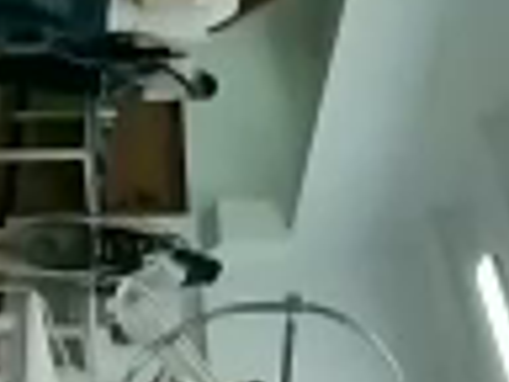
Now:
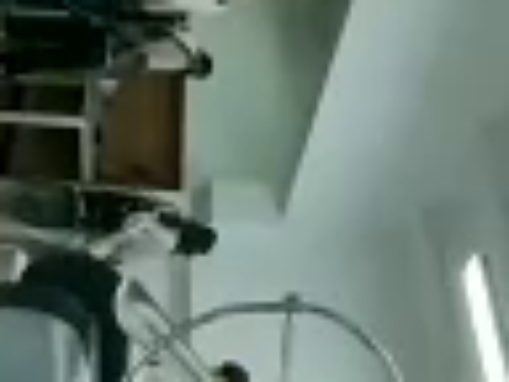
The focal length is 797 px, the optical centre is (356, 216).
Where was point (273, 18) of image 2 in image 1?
[265, 35]
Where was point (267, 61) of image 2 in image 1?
[264, 75]
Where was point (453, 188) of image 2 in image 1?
[458, 188]
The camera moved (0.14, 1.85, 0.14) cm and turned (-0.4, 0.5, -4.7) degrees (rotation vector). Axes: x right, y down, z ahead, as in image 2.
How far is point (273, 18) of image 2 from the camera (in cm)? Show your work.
In image 1: (265, 35)
Lens distortion: small
With the camera's turn undone = (265, 35) rotated by (0.4, -0.5, 4.7) degrees = (273, 22)
Shift in y = 22 - 18 = 4 px, too small to triangulate
Depth ~ 538.0 cm
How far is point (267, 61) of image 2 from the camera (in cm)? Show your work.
In image 1: (264, 75)
Lens distortion: small
With the camera's turn undone = (264, 75) rotated by (0.4, -0.5, 4.7) degrees = (269, 62)
Shift in x = 269 - 267 = 2 px, too small to triangulate
Depth ~ 530.9 cm
